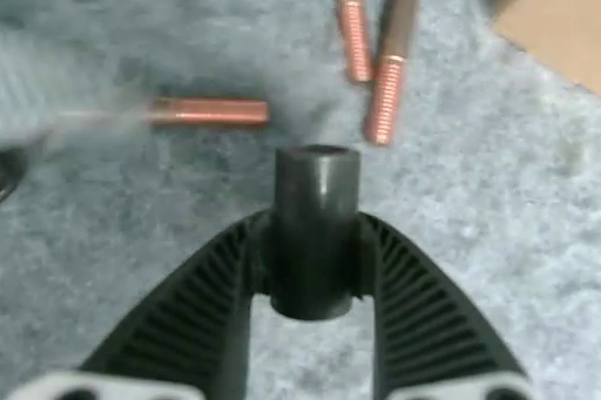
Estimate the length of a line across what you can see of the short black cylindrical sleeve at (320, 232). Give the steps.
Actual size ≈ 1.9 cm
Endpoints: (270, 232), (358, 232)
Size in the image = 358 − 270 = 88 px
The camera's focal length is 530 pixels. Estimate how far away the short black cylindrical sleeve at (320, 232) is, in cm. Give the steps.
Distance = focal length × actual size ÷ size in the image = 530 × 1.9 ÷ 88 = 11.4 cm
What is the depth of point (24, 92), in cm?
10.3
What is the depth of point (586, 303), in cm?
17.0
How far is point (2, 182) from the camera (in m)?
0.15
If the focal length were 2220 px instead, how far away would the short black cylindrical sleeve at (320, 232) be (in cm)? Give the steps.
Distance = focal length × actual size ÷ size in the image = 2220 × 1.9 ÷ 88 = 47.9 cm
